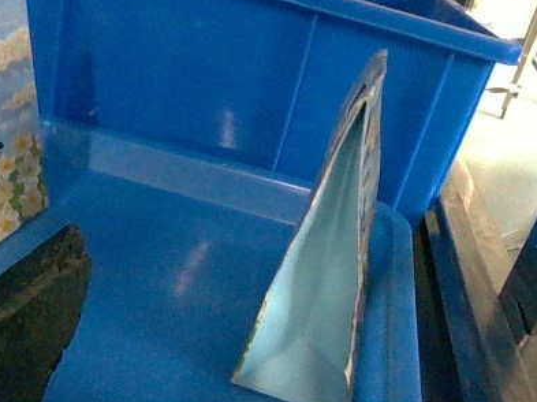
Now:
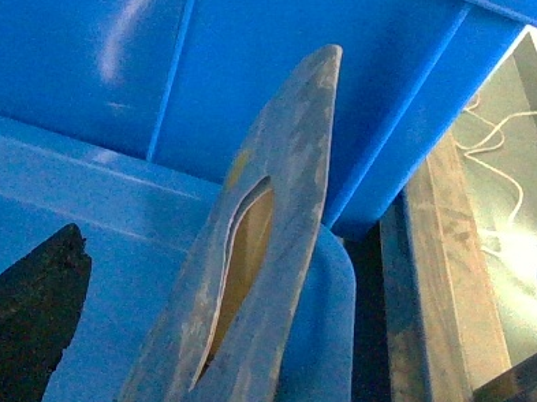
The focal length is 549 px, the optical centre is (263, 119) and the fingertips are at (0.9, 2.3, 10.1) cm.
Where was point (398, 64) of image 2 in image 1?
[421, 96]
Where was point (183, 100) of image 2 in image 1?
[295, 133]
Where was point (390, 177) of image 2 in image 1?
[426, 175]
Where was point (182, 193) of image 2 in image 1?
[296, 187]
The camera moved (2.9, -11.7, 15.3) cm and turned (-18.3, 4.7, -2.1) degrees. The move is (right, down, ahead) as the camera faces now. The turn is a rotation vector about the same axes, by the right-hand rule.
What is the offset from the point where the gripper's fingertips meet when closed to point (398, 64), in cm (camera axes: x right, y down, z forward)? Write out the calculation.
Same point in image 1: (421, 96)
Lens distortion: small
Corrected for the turn = (421, 96) rotated by (18.3, -4.7, 2.1) degrees = (386, -81)
Shift in y = -81 − 64 = -145 px
Pixels from centre = -81 − 119 = -200 px
Depth = (focal length × move down − pixels from centre × move ahead) / shift = (549 × (-11.7) − (-200) × 15.3) / (-145) = (-6423.3 − (-3060)) / (-145) = -3363.3 / (-145) = 23.2 cm
Right of the camera = (x − centre x) × depth / focal length = (398 − 263) × 23.2 / 549 = 5.7 cm
Down from the camera = (y − centre y) × depth / focal length = (64 − 119) × 23.2 / 549 = -2.3 cm
From the fingertips = (right, down, depth) − fingertips = (5.7, -2.3, 23.2) − (0.9, 2.3, 10.1) = (4.8, -4.6, 13.1) cm
Is that point where the fingertips would close? no
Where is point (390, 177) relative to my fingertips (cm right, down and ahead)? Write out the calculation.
Same point in image 1: (426, 175)
Lens distortion: small
Corrected for the turn = (426, 175) rotated by (18.3, -4.7, 2.1) degrees = (381, 3)
Shift in y = 3 − 177 = -174 px
Pixels from centre = 3 − 119 = -116 px
Depth = (focal length × move down − pixels from centre × move ahead) / shift = (549 × (-11.7) − (-116) × 15.3) / (-174) = (-6423.3 − (-1774.8)) / (-174) = -4648.5 / (-174) = 26.7 cm
Right of the camera = (x − centre x) × depth / focal length = (390 − 263) × 26.7 / 549 = 6.2 cm
Down from the camera = (y − centre y) × depth / focal length = (177 − 119) × 26.7 / 549 = 2.8 cm
From the fingertips = (right, down, depth) − fingertips = (6.2, 2.8, 26.7) − (0.9, 2.3, 10.1) = (5.3, 0.5, 16.6) cm
Is that point where the fingertips would close? no
